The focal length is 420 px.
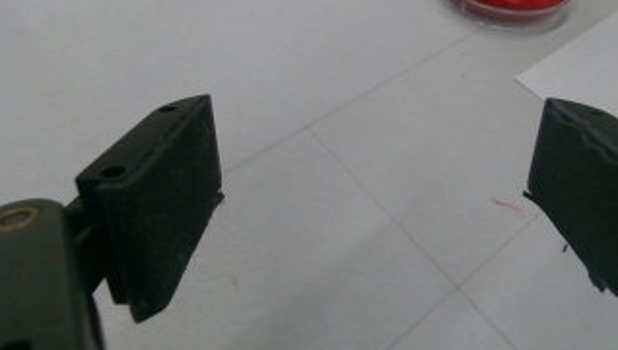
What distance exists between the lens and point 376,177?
17.2cm

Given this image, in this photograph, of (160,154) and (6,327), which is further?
(160,154)

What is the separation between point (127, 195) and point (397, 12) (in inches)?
8.00

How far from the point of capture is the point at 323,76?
20.6 cm

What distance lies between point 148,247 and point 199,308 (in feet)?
0.249

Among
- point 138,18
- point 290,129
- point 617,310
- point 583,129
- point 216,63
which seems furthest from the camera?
point 138,18

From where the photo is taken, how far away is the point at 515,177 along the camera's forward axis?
0.169m

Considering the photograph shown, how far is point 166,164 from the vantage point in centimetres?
8.3

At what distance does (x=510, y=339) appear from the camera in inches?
5.30

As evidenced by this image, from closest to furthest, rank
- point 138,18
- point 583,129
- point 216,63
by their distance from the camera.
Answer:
point 583,129, point 216,63, point 138,18

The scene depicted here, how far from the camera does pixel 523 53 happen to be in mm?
210

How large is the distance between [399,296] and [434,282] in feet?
0.045

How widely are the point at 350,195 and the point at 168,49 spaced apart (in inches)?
4.97

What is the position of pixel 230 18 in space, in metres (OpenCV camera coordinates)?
(-0.043, -0.086, 0.235)

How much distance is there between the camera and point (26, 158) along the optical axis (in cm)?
18.5

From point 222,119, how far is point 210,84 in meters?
0.024

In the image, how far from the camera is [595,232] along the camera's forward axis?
0.076 m

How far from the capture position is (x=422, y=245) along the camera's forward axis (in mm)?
155

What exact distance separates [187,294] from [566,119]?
12.7 centimetres

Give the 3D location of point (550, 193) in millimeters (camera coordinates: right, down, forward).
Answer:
(54, 4, 90)

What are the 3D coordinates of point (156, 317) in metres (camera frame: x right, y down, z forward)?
(-0.050, 0.047, 0.145)

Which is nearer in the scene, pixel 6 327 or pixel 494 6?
pixel 6 327

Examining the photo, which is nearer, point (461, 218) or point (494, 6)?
point (461, 218)
